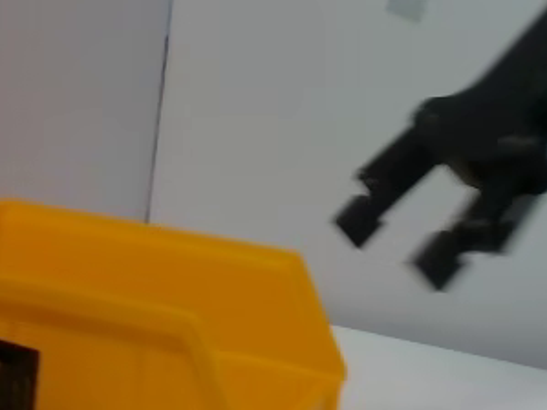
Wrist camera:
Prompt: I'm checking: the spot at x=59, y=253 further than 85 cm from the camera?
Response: No

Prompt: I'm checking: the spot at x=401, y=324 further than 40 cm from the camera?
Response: Yes

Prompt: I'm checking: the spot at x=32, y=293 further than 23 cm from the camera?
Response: Yes

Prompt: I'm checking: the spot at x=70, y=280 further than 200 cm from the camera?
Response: No

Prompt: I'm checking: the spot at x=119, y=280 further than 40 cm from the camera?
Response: Yes

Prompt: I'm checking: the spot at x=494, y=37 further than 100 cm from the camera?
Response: No

